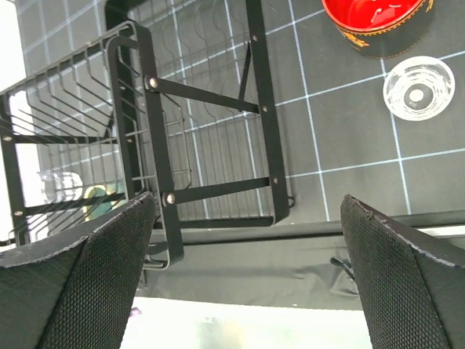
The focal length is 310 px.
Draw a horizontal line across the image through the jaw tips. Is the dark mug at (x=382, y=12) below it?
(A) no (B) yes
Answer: A
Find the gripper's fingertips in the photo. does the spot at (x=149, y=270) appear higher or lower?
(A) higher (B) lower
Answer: B
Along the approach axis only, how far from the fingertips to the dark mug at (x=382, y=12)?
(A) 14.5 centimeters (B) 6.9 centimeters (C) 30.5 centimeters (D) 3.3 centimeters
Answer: C
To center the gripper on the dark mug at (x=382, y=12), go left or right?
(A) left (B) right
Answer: B
